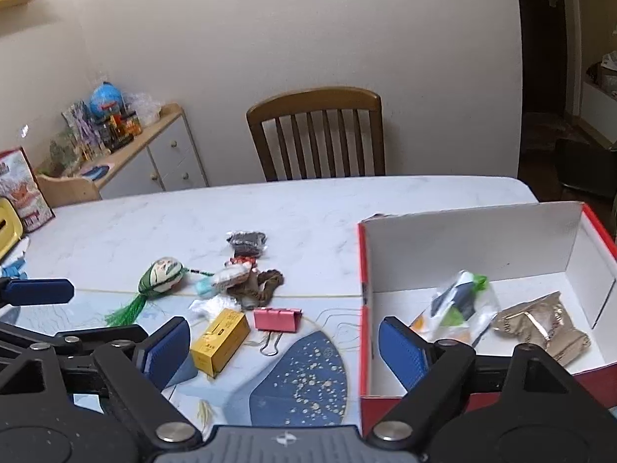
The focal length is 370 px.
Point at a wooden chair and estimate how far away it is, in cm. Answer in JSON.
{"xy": [318, 132], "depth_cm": 125.3}
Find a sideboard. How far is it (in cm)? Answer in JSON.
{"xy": [140, 162], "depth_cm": 109.1}
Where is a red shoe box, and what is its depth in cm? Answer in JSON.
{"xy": [477, 231], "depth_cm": 37.3}
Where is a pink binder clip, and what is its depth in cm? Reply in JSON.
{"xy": [277, 319], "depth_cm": 42.1}
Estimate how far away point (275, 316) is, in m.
0.421
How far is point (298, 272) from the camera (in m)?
0.506
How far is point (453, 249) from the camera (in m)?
0.391
